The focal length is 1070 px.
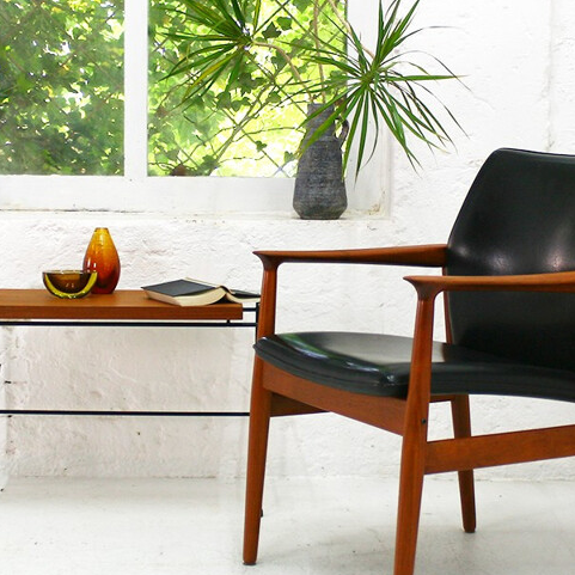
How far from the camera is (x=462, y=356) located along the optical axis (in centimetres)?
225

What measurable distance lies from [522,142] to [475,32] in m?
0.34

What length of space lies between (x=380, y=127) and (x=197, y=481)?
1160 millimetres

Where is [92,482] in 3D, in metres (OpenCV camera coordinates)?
(-0.55, 0.55, 3.06)

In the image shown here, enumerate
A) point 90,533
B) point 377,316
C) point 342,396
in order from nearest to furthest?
point 342,396, point 90,533, point 377,316

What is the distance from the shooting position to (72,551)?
2.49 meters

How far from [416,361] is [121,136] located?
162 centimetres

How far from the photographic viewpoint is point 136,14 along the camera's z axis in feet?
10.5

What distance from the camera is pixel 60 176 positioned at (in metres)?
3.25

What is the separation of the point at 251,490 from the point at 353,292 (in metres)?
0.85

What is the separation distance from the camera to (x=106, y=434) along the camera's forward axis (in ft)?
10.2

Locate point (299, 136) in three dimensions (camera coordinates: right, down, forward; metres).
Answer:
(0.04, -0.46, 3.27)

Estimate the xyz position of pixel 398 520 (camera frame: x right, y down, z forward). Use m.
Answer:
(0.20, 0.43, 1.99)

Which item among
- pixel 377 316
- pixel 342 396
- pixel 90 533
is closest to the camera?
pixel 342 396

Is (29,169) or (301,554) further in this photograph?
(29,169)

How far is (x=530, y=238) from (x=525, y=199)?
0.11 metres

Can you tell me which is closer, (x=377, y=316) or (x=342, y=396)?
(x=342, y=396)

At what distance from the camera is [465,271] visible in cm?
255

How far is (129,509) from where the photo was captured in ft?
9.23

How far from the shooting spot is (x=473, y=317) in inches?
97.5

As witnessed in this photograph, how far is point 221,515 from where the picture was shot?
109 inches

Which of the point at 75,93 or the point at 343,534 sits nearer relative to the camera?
the point at 343,534

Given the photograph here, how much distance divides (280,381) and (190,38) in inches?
46.2
